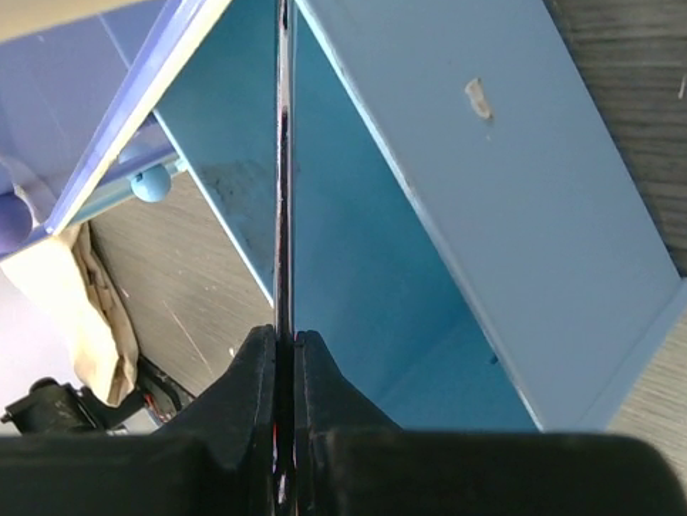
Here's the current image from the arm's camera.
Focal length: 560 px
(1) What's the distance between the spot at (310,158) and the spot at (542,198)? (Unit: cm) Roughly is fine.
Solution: 7
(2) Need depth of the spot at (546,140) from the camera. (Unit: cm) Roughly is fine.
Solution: 13
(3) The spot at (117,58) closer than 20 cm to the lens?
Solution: yep
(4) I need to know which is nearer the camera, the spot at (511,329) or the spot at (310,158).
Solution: spot at (511,329)
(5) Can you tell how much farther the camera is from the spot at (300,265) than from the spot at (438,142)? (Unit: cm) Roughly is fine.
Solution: 6
